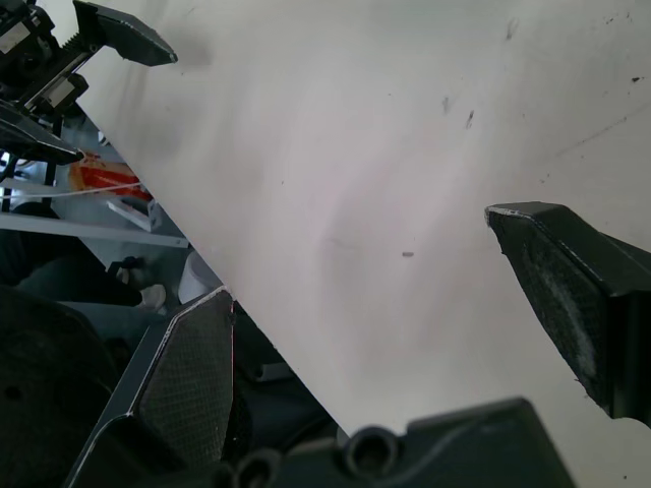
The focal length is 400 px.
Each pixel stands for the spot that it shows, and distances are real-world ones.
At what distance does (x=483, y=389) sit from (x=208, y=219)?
153mm

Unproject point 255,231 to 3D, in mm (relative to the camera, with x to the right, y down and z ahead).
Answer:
(-35, -4, 193)

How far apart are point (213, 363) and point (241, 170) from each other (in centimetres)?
13.7

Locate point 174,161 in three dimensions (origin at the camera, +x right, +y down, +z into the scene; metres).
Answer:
(-0.092, -0.047, 0.238)

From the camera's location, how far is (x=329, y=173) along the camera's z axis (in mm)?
179

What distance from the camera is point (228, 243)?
0.20 meters

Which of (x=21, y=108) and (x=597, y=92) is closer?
(x=597, y=92)

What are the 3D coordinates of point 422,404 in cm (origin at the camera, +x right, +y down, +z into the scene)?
(3.2, 5.6, 13.6)

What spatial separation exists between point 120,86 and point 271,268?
0.689 ft

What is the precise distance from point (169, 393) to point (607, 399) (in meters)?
0.07

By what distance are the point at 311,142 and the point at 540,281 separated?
0.13 metres

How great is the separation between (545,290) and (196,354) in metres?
0.07

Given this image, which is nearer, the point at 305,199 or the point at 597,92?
the point at 597,92

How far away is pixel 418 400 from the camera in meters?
0.14

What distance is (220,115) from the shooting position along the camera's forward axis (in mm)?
227

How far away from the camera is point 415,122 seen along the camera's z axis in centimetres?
16.3

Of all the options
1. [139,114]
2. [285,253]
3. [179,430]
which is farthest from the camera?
[139,114]

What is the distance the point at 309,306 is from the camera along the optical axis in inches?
6.64

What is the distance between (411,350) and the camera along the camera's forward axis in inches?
5.61

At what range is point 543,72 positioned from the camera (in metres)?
0.14

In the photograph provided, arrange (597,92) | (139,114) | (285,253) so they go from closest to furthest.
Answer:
(597,92), (285,253), (139,114)

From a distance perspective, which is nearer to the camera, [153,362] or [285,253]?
[153,362]

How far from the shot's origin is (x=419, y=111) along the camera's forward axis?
0.16 m
